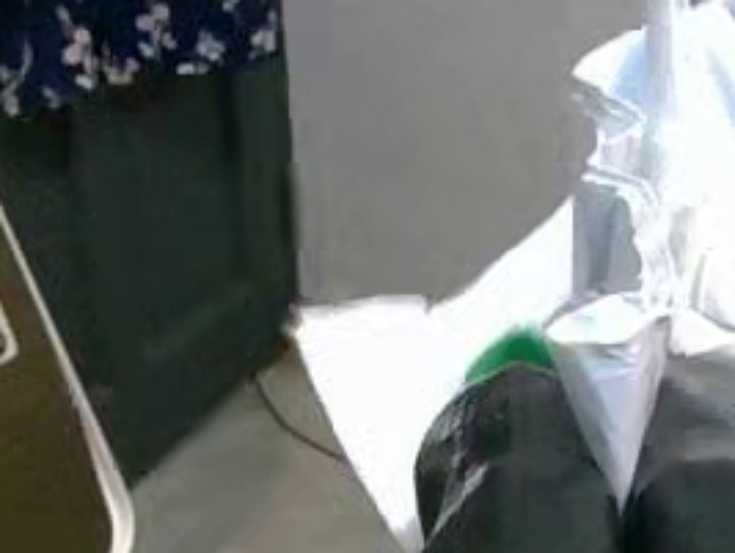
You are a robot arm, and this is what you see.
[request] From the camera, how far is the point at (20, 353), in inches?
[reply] 19.1
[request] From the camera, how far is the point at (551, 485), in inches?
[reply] 2.7
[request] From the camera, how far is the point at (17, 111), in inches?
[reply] 42.9
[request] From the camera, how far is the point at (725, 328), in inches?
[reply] 3.9
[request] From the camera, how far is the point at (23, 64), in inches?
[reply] 42.7
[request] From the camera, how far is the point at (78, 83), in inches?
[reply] 44.3
